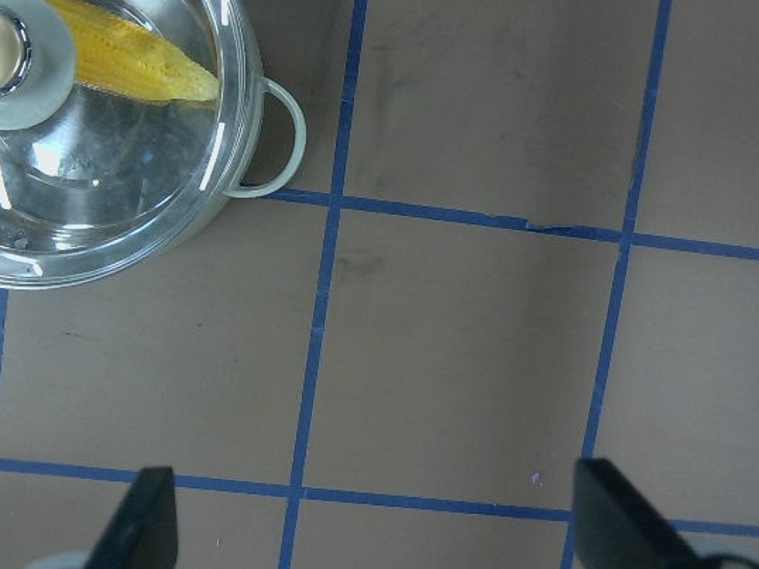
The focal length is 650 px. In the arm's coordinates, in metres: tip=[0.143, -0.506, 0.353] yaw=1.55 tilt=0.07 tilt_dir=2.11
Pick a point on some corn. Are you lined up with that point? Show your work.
Corn: pixel (124, 58)
Spot straight below the gripper: (311, 283)
Offset right in the picture ≈ -0.115 m
Offset up in the picture ≈ 0.154 m
Picture right, in the arm's axes = (cos(yaw), sin(yaw)) = (cos(1.55), sin(1.55)) = (0.021, 1.000)
Picture up, in the arm's axes = (-sin(yaw), cos(yaw)) = (-1.000, 0.021)
Move = offset right · picture right + offset up · picture up = -0.115 · (0.021, 1.000) + 0.154 · (-1.000, 0.021) = (-0.156, -0.112) m
Target = tip + move = (0.143, -0.506) + (-0.156, -0.112) = (-0.013, -0.618) m
Length of the move = √((-0.156)² + (-0.112)²) = 0.192 m
Lined up (within 0.02 m)? 0.192 ≥ 0.02, so no
